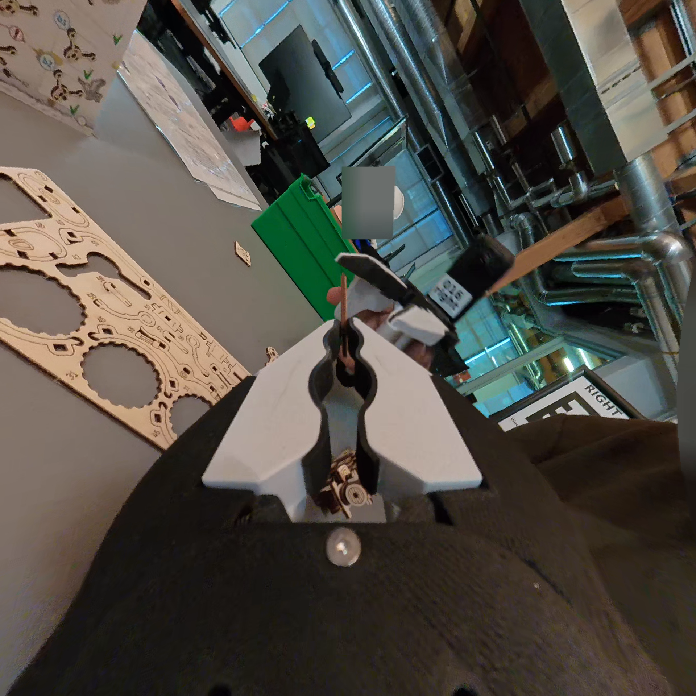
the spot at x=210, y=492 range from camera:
6.2 cm
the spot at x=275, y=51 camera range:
469.2 cm
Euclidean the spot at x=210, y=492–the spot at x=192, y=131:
53.1 cm
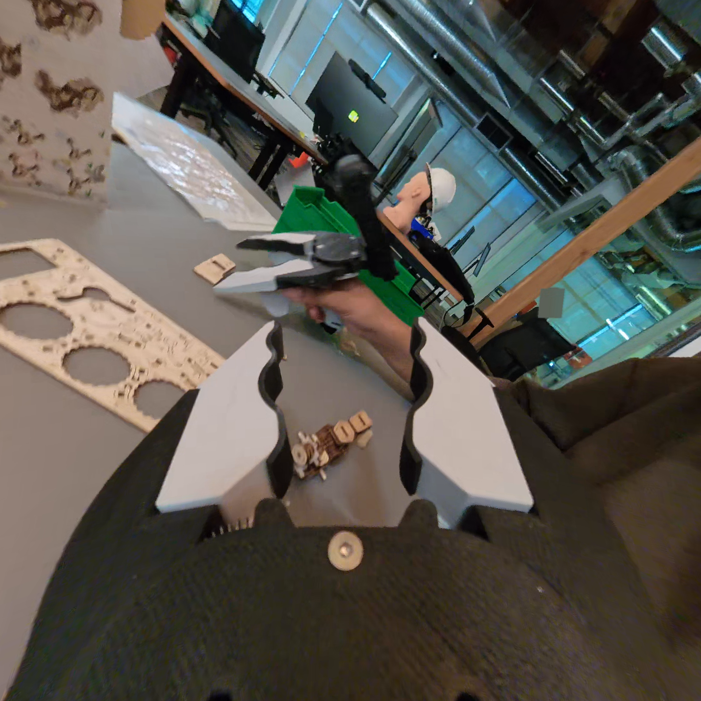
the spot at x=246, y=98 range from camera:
187.1 cm
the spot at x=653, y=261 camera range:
434.4 cm
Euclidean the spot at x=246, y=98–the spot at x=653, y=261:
570.6 cm
